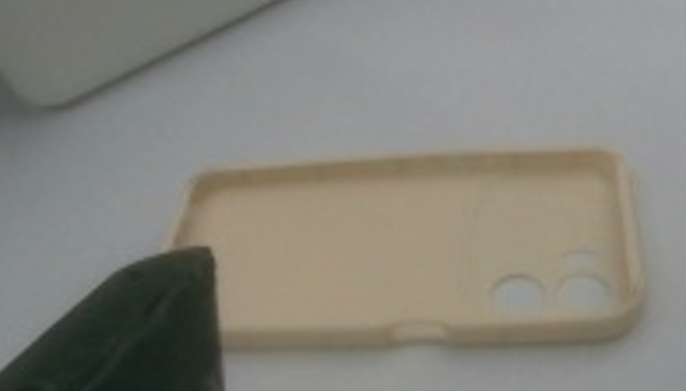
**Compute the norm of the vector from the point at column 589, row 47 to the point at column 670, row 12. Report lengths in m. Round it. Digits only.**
0.04

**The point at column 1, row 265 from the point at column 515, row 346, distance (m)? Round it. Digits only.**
0.20

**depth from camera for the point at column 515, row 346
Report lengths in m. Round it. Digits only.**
0.23

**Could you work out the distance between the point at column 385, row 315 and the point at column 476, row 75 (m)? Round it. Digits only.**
0.13

